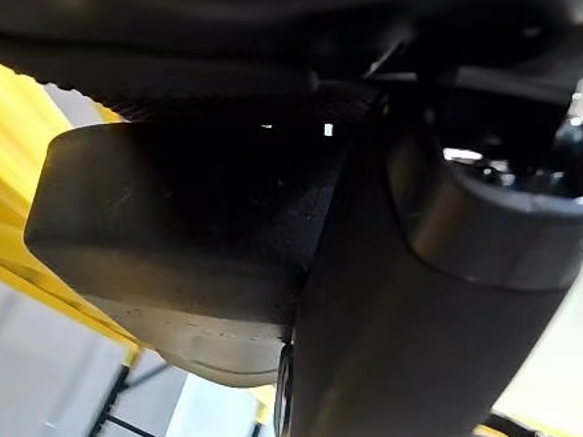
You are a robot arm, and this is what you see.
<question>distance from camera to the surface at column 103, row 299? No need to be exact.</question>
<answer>11cm</answer>
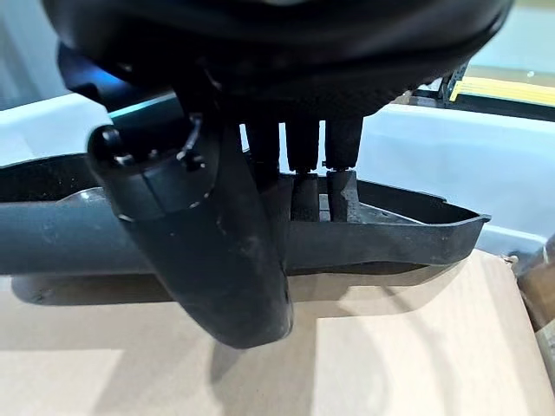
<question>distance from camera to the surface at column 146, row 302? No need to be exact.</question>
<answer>14cm</answer>
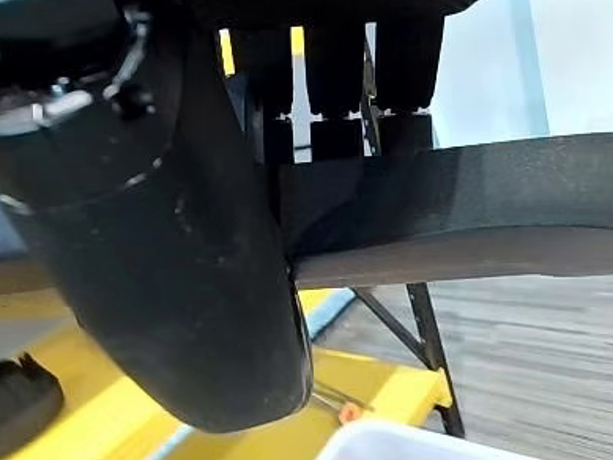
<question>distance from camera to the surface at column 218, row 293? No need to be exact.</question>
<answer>7cm</answer>
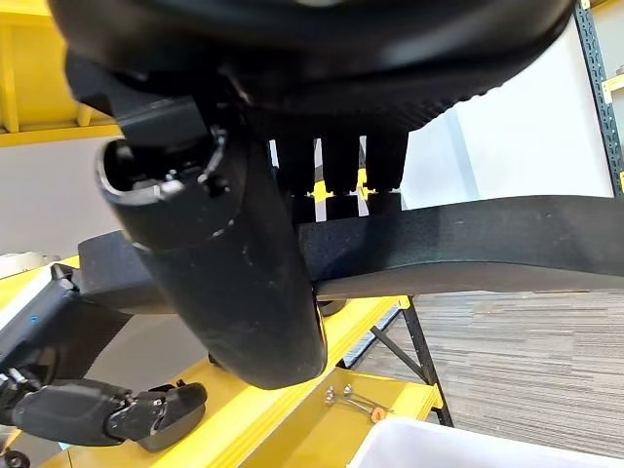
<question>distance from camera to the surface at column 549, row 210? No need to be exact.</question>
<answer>8cm</answer>
